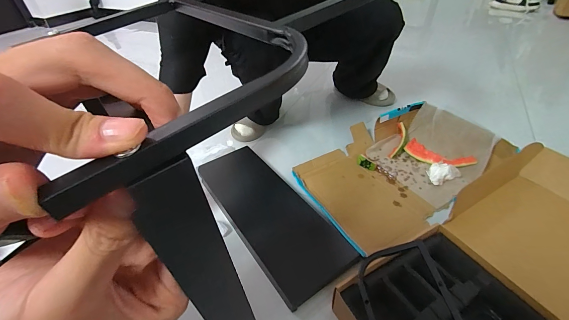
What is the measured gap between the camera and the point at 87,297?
0.12m

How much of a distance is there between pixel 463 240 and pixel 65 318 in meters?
0.60

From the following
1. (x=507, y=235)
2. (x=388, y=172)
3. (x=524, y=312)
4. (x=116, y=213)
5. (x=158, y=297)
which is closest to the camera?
(x=116, y=213)

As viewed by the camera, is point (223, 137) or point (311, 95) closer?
point (223, 137)

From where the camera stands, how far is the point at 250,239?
0.63m

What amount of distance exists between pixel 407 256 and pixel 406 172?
0.33 m

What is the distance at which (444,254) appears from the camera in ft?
1.71

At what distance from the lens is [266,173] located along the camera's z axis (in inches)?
30.23

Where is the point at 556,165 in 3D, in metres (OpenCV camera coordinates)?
(0.586, 0.011, 0.607)

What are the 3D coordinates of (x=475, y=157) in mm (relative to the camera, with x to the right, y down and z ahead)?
(516, -6, 762)

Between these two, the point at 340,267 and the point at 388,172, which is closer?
the point at 340,267

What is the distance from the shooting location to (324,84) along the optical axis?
1.21 meters

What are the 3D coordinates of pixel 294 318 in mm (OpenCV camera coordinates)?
(18, 285, 508)

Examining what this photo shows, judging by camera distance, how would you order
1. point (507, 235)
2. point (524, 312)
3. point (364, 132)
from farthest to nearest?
point (364, 132) → point (507, 235) → point (524, 312)

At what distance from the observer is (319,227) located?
2.041 ft

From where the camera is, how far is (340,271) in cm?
54.9

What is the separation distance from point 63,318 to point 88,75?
97mm

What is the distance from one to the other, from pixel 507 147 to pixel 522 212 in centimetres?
21.7

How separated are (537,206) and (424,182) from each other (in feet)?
0.76

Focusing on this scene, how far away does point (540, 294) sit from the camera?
1.461 ft

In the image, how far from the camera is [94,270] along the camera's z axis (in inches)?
4.51

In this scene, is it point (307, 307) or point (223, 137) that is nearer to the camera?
point (307, 307)

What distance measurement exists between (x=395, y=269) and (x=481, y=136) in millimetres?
492
